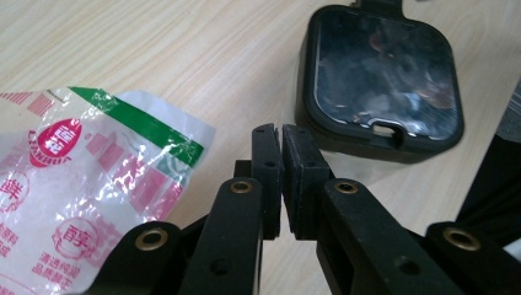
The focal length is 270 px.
[request] Tell me the width of the green strip in the real world. Answer in centimetres.
[reply] That'd be about 1.0 cm.
[request] Quick one: depth of the green strip (centimetres)?
[reply] 13.9 cm, roughly.
